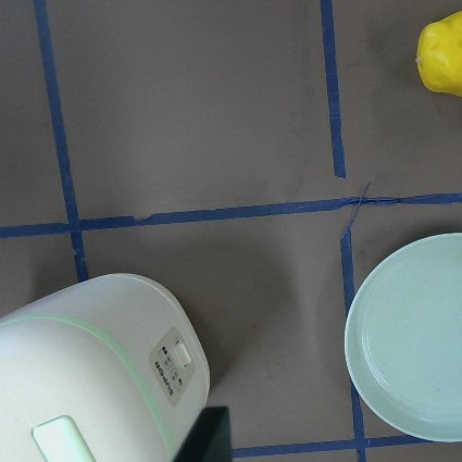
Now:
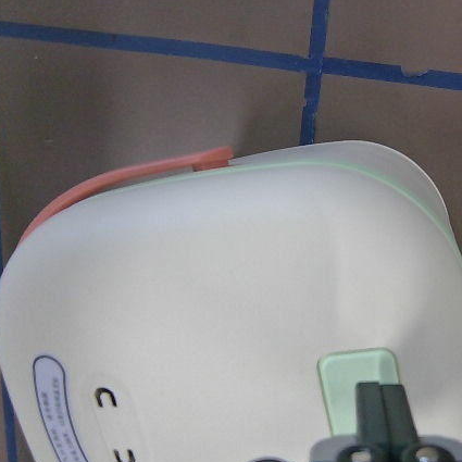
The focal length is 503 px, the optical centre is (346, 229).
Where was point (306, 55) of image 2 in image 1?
[66, 222]
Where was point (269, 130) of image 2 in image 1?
[54, 277]
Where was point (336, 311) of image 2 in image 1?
[33, 402]
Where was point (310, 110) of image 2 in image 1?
[79, 257]
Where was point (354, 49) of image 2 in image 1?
[98, 211]
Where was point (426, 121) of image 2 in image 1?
[160, 247]
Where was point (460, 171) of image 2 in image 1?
[193, 274]
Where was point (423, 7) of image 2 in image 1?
[135, 176]
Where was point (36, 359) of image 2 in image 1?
out of view
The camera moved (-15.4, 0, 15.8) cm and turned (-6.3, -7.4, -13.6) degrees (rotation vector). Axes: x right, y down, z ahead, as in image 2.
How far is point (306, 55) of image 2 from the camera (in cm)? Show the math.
Same point in image 1: (66, 222)
Lens distortion: small
Without the rotation = (66, 222) rotated by (6.3, 7.4, 13.6) degrees = (157, 113)
Disparity in x = 157 - 306 = -149 px
Pixels from centre = 157 - 346 = -189 px
Depth = (focal length * move right - pixels from centre * move ahead) / disparity = (503 * (-15.4) - (-189) * 15.8) / (-149) = (-7746.2 - (-2986.2)) / (-149) = -4760 / (-149) = 31.9 cm
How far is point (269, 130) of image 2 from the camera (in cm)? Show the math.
Same point in image 1: (54, 277)
Lens distortion: small
Without the rotation = (54, 277) rotated by (6.3, 7.4, 13.6) degrees = (138, 162)
Disparity in x = 138 - 269 = -131 px
Pixels from centre = 138 - 346 = -208 px
Depth = (focal length * move right - pixels from centre * move ahead) / disparity = (503 * (-15.4) - (-208) * 15.8) / (-131) = (-7746.2 - (-3286.4)) / (-131) = -4459.8 / (-131) = 34.0 cm
